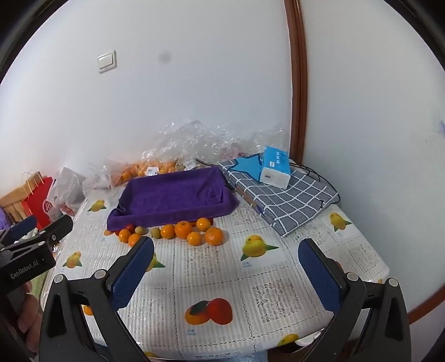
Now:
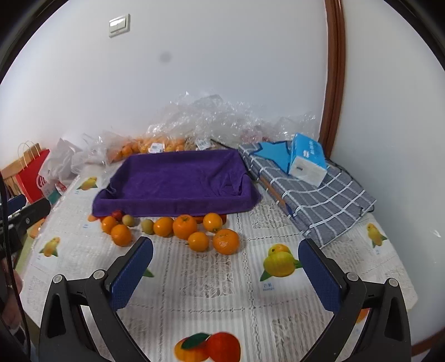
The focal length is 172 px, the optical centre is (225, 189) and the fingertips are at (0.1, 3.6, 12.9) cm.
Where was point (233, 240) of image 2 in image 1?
[218, 234]
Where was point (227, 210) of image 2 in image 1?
[213, 215]
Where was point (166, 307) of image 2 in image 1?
[176, 286]
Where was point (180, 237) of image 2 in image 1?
[181, 237]
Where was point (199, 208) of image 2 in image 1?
[192, 215]
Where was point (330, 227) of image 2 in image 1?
[293, 218]
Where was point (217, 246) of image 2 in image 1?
[208, 240]
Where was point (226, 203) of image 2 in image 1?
[212, 209]
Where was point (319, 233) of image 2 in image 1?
[282, 224]
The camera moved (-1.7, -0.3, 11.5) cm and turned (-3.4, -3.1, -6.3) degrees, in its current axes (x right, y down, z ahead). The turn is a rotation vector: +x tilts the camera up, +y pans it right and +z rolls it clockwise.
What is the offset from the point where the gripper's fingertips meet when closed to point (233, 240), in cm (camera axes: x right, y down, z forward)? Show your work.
Match in image 1: (218, 234)
Lens distortion: small
Corrected for the turn = (218, 234) rotated by (3.4, 3.1, 6.3) degrees = (223, 223)
Shift in y = 223 − 240 = -17 px
Pixels from centre = 223 − 189 = 34 px
Depth = (focal length × move down − pixels from centre × move ahead) ÷ shift = (172 × (-0.3) − 34 × 11.5) ÷ (-17) = (-51.6 − 391) ÷ (-17) = -442.6 ÷ (-17) = 26.0 cm
Right of the camera ≈ 1.2 cm
Down from the camera ≈ 7.9 cm
From the fingertips = (right, down, depth) − fingertips = (1.2, 7.9, 26.0) − (0.1, 3.6, 12.9) = (1.1, 4.3, 13.1) cm
Between the fingers? no
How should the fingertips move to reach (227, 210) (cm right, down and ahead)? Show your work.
Match in image 1: (213, 215)
Lens distortion: small
Corrected for the turn = (213, 215) rotated by (3.4, 3.1, 6.3) degrees = (220, 204)
Shift in x = 220 − 227 = -7 px, too small to triangulate
Depth ≈ 32.4 cm
Right of the camera ≈ 0.3 cm
Down from the camera ≈ 4.1 cm
From the fingertips = (right, down, depth) − fingertips = (0.3, 4.1, 32.4) − (0.1, 3.6, 12.9) = (0.2, 0.5, 19.5) cm
Between the fingers? no
